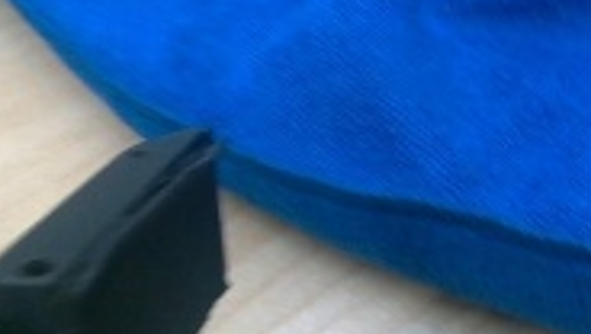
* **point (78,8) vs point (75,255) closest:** Point (75,255).
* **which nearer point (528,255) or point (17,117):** Point (528,255).
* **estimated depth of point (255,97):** 16.5 cm.
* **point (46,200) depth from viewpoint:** 18.0 cm.
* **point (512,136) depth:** 14.3 cm.
